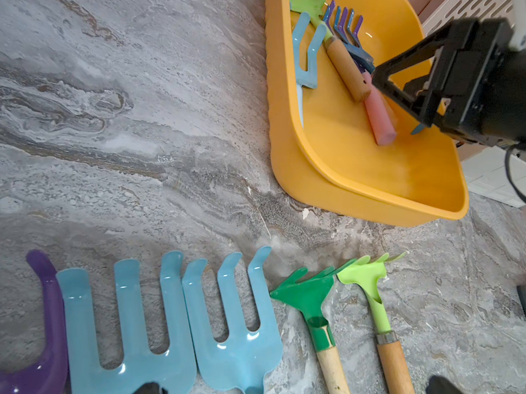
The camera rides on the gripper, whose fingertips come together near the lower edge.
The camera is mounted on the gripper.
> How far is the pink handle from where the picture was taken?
About 35.2 centimetres from the camera.
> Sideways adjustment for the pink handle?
Roughly 11.5 centimetres right for the pink handle.
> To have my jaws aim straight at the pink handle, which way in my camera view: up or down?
Up, toward the pink handle.
